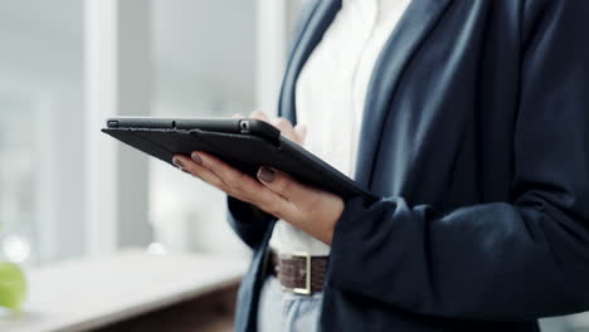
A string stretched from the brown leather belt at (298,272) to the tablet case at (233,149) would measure 8.7 inches.
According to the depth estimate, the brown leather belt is 37.8 inches from the camera.
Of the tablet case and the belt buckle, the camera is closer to the tablet case.
